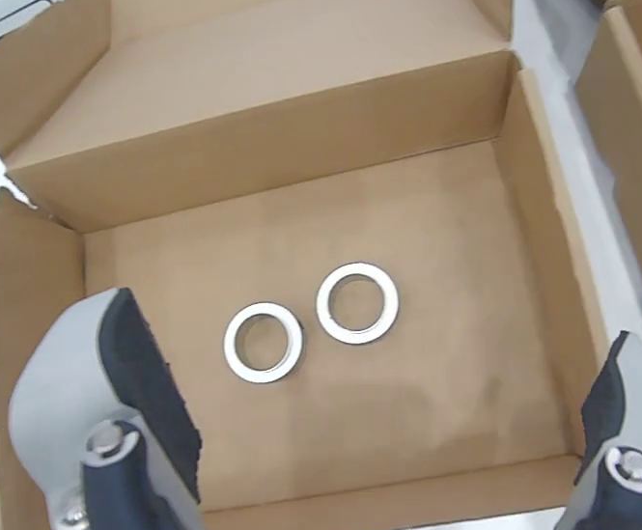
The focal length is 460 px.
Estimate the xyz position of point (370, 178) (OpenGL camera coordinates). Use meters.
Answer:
(0.033, 0.058, -0.313)

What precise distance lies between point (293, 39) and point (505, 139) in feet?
0.53

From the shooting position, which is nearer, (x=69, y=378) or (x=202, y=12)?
(x=69, y=378)

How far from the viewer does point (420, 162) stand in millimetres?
306

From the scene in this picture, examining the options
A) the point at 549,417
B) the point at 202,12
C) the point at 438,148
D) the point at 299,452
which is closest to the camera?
the point at 549,417

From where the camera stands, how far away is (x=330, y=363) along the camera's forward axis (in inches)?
11.19

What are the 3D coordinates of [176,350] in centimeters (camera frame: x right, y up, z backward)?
(-9.5, -5.7, -31.1)

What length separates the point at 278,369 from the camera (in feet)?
0.91

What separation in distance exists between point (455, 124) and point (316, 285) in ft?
0.44

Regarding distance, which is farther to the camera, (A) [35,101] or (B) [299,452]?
(A) [35,101]

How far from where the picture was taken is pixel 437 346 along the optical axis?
0.889 ft

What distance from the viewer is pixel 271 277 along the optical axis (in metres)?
0.31

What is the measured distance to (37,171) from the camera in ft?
1.00

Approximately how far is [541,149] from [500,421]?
0.497 ft

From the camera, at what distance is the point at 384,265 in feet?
0.96

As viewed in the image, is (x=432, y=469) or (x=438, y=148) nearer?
(x=432, y=469)

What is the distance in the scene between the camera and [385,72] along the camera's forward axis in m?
0.26

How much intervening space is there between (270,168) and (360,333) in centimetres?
12.4

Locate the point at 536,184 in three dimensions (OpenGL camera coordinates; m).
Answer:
(0.116, 0.044, -0.242)

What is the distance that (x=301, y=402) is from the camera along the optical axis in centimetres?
28.2

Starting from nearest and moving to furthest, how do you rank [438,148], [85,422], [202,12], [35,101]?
[85,422]
[438,148]
[35,101]
[202,12]

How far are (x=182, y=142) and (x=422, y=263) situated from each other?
0.16 m
